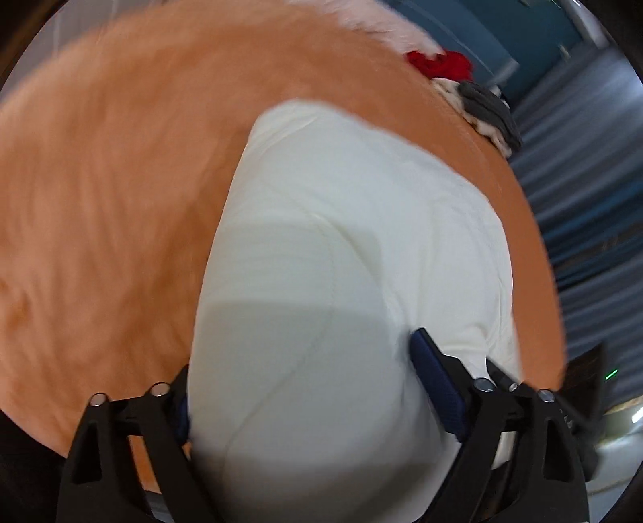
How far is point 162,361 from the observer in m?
0.129

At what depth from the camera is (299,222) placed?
0.127 meters

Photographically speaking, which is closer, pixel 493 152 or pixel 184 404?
pixel 184 404

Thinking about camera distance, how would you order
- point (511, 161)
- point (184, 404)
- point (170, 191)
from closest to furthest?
1. point (184, 404)
2. point (170, 191)
3. point (511, 161)

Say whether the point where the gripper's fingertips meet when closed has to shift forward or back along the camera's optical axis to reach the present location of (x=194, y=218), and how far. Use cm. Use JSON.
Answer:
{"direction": "forward", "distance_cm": 4.2}

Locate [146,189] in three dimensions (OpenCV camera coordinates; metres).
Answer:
(-0.144, -0.066, 0.158)

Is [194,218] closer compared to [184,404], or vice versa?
[184,404]

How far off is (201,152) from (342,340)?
0.207m

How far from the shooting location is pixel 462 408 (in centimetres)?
6.5

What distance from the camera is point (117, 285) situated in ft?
0.420

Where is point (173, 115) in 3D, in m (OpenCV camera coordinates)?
(-0.160, -0.166, 0.192)

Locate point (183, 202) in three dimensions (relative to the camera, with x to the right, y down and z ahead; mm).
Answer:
(-112, -55, 171)

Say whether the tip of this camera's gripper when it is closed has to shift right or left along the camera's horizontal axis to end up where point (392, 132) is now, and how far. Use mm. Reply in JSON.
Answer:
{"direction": "right", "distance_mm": 123}

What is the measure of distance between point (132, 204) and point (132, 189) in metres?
0.016

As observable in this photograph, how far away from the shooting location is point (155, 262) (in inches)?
5.79

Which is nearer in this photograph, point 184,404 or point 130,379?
point 184,404

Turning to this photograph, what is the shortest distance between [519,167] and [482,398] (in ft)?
6.707

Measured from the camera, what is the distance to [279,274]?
0.110 m

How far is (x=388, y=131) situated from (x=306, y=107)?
240mm

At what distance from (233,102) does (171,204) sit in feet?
0.549

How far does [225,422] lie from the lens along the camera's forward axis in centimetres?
7.3

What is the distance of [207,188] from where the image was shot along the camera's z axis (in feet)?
0.608

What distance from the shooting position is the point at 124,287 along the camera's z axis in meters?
0.130

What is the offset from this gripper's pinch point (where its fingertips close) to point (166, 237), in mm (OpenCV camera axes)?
(-115, -59, 26)

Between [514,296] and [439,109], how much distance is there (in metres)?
0.650

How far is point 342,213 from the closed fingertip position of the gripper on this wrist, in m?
0.069

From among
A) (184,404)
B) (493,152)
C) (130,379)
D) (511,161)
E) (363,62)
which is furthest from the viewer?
(511,161)
